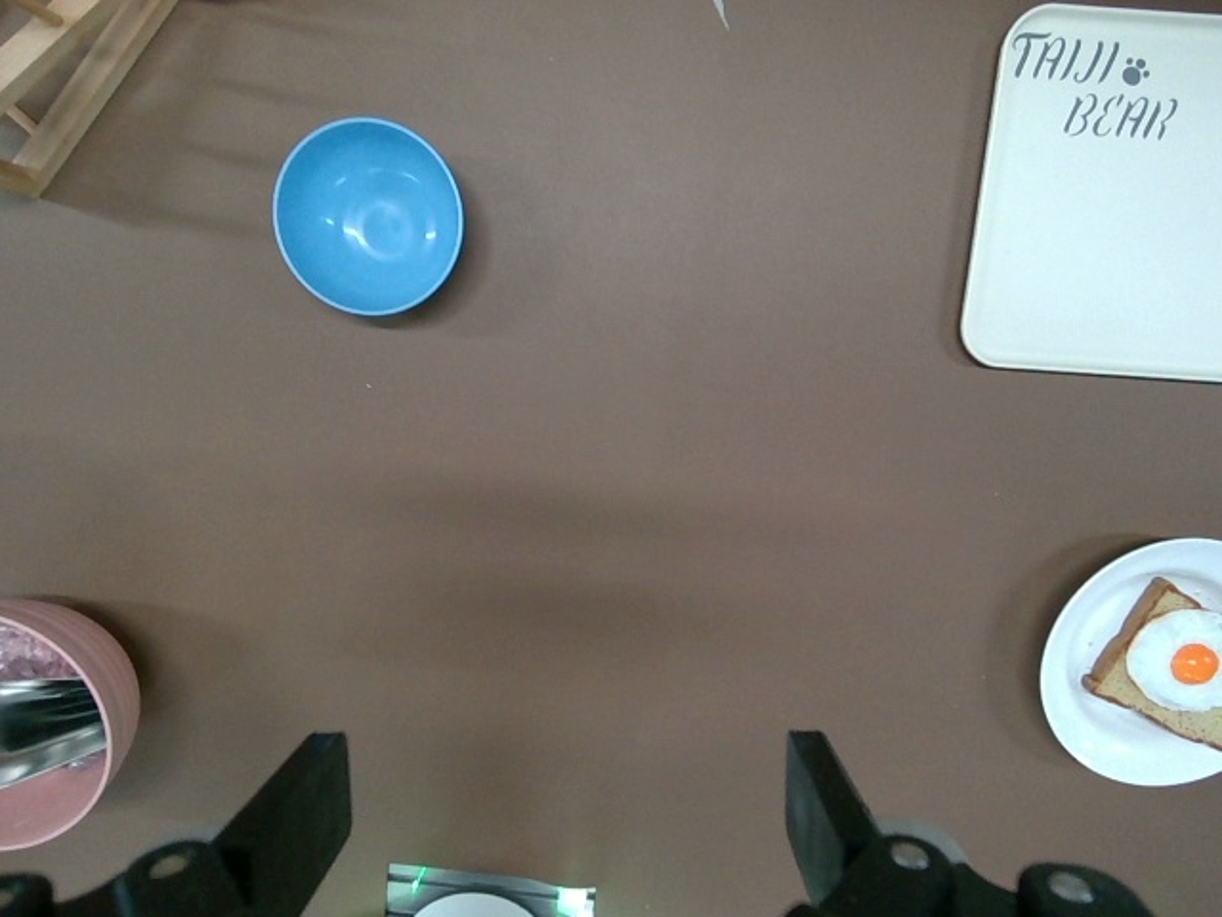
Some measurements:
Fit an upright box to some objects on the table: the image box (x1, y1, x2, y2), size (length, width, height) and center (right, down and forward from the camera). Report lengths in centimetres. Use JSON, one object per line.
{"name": "blue bowl", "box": [273, 117, 464, 315], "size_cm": [13.1, 12.8, 4.9], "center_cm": [-17.5, -17.5, 55.0]}

